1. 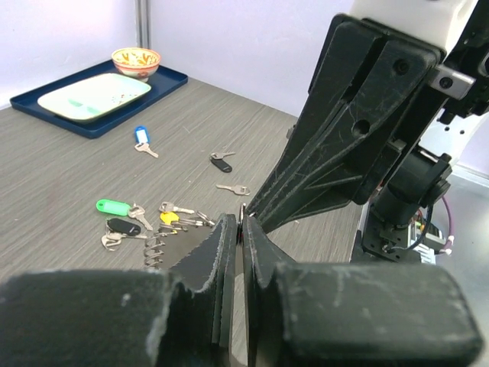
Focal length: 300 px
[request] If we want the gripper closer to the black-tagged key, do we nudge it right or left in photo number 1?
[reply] left
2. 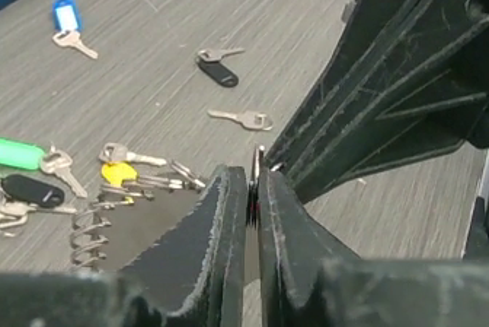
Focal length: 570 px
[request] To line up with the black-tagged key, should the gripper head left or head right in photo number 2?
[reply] left
